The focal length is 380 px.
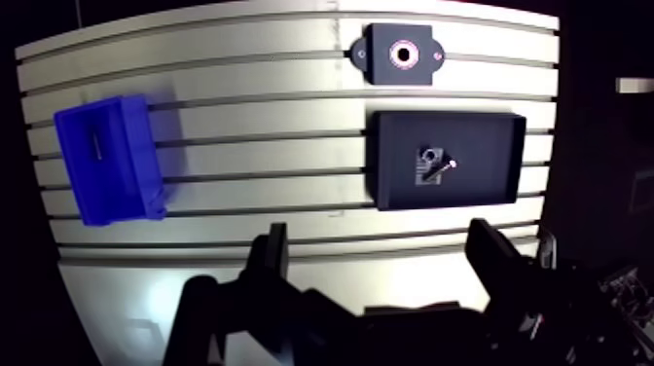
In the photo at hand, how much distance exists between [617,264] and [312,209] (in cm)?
233.9

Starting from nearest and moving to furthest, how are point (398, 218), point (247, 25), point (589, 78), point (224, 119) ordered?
point (247, 25)
point (224, 119)
point (398, 218)
point (589, 78)

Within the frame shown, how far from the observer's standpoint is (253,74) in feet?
1.43

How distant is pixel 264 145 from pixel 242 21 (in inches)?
6.25

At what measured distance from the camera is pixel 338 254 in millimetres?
529

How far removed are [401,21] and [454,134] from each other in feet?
0.54

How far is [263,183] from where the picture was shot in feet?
1.59

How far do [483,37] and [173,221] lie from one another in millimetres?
492

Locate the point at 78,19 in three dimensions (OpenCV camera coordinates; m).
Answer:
(-0.976, -0.695, 1.217)

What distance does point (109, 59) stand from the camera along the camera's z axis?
16.43 inches

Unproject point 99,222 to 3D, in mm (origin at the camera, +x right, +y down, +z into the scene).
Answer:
(-283, 47, 438)

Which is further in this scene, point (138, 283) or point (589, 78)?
point (589, 78)

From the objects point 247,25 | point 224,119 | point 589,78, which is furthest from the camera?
point 589,78

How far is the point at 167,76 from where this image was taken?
43.2 cm

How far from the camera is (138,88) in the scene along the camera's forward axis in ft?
1.42

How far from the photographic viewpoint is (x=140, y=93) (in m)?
0.43

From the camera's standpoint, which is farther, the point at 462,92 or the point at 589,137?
the point at 589,137

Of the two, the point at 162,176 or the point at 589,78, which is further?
the point at 589,78

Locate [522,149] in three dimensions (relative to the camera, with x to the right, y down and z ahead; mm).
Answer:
(287, -51, 454)

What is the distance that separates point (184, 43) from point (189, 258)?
11.85 inches

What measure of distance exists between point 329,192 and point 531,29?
375 millimetres

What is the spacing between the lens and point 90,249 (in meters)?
0.51

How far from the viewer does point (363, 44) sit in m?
0.42
